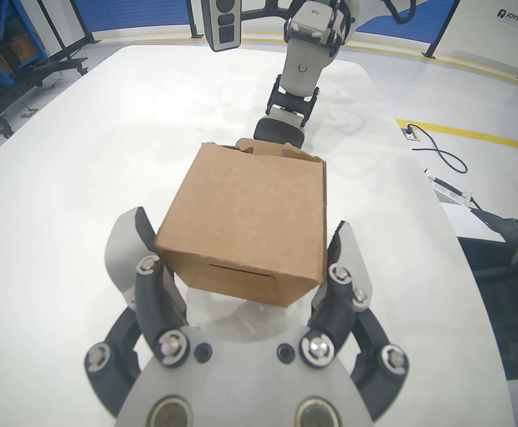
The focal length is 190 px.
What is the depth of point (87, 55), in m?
2.16
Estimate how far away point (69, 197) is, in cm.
20.3
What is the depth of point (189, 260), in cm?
9.8
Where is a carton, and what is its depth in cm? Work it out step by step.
Pixel: (251, 218)
Edges: (172, 201), (326, 235)
Span in pixels = √((326 − 172)² + (235 − 201)²) = 158 px
Real span ≈ 8.2 cm
Distance = focal length × real span ÷ span in pixels = 190 × 8.2 ÷ 158 = 9.9 cm
